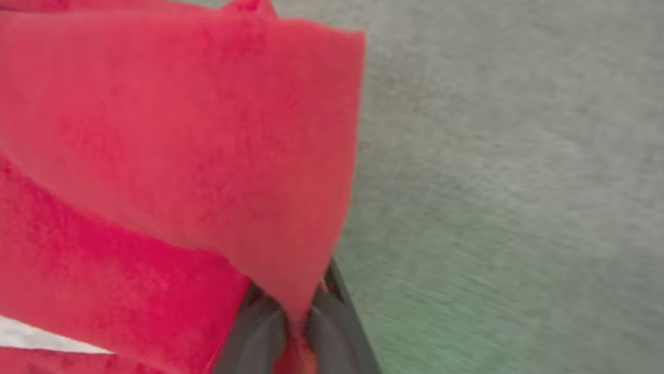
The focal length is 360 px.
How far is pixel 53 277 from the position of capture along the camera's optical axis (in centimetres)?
11.0

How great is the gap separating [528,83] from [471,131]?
2.5 centimetres

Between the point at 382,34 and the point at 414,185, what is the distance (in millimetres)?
55

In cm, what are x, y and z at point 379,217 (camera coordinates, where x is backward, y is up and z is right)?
(-12.3, -1.0, 1.6)

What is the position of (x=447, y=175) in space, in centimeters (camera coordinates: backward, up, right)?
(-12.3, 0.4, 3.8)

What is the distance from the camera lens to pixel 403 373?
0.397 feet

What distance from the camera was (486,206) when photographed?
122mm

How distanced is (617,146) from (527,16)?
52 mm

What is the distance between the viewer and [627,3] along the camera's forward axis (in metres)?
0.128

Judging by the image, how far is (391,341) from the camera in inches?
4.78

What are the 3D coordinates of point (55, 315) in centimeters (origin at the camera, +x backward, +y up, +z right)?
(-11.0, -4.5, -9.6)

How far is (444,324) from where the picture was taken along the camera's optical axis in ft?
0.396

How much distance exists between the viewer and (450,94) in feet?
0.412

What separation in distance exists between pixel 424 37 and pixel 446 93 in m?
0.022

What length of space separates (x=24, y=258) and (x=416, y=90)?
15.0cm

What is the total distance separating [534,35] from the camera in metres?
0.127

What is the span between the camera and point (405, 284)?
0.400 feet

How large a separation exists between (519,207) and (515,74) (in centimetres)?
4.5
